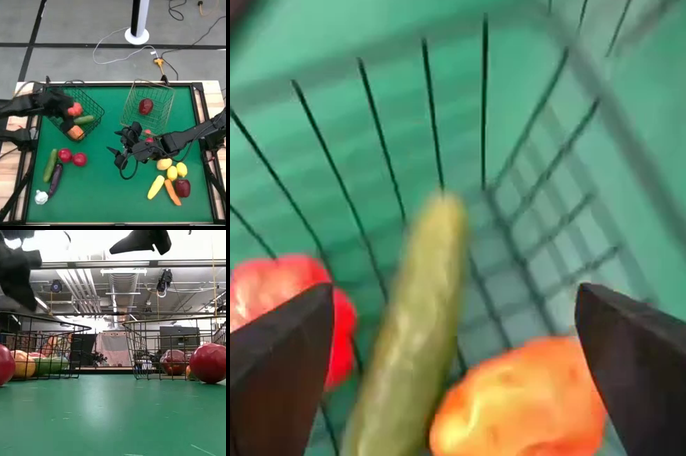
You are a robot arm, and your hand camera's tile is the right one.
(1) Give the distance from the end effector fingertips to the green cucumber seen at (416, 315). Use a full sentence.
Solution: The green cucumber seen at (416, 315) lies roughly 12.4 cm from the fingertips.
(2) how much sideways and how much vertical for the gripper to target the orange fruit seen at (516, 407)
Use a full sentence.
Solution: The horizontal and vertical correction to target the orange fruit seen at (516, 407) is 3.5 cm to the right and 9.2 cm down.
